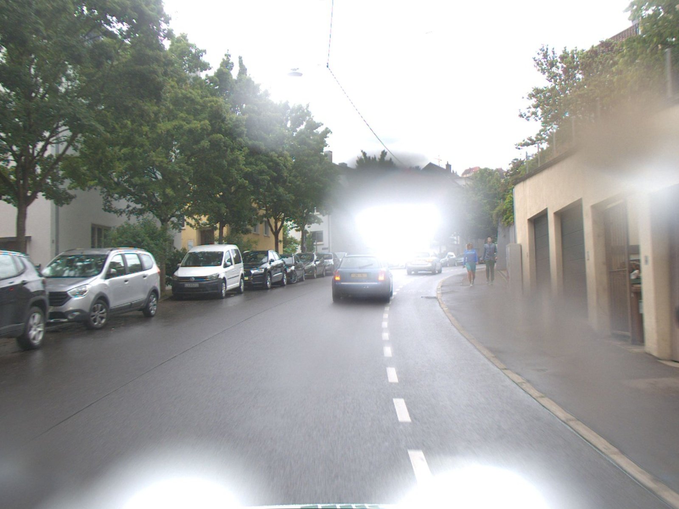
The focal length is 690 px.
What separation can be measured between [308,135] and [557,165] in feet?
91.8

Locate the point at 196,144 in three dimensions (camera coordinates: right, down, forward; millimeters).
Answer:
(-5261, -3844, 24987)

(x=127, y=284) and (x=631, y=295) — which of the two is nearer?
(x=631, y=295)

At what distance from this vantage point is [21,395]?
732cm

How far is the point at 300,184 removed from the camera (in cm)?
3985

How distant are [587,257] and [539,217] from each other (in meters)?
4.63

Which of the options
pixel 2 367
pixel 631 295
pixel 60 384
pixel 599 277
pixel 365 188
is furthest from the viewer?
pixel 365 188

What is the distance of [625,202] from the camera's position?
37.9 ft

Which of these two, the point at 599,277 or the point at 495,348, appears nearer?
the point at 495,348

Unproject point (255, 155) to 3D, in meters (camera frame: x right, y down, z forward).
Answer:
(-3.98, -4.51, 32.42)

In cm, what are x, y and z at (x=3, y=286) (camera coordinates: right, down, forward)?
(-496, 45, 998)

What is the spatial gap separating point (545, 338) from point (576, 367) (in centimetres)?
311

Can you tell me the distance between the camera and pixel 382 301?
20080 millimetres

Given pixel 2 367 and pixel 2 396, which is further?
pixel 2 367

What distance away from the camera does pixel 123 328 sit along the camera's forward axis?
46.6 feet

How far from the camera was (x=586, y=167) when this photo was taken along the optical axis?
42.8ft

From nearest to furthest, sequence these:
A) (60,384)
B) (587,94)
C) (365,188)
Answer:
(60,384)
(587,94)
(365,188)

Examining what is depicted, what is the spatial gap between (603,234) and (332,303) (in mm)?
9208

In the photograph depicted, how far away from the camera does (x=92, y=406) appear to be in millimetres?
6569

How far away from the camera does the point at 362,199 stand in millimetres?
63499

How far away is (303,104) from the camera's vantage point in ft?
139

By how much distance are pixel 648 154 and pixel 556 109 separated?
32.6 m

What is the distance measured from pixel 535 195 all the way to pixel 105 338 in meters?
11.3
